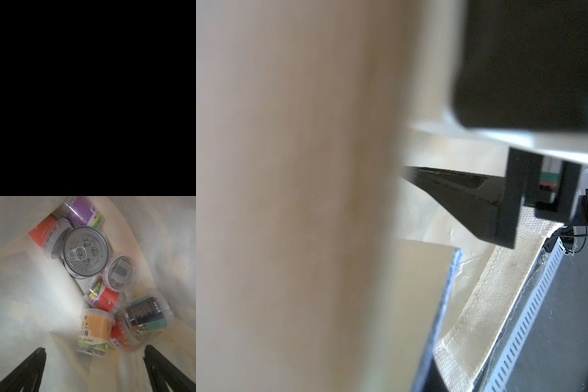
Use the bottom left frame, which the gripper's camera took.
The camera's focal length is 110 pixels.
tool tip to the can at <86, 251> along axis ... 12.5 cm
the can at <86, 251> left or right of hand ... Left
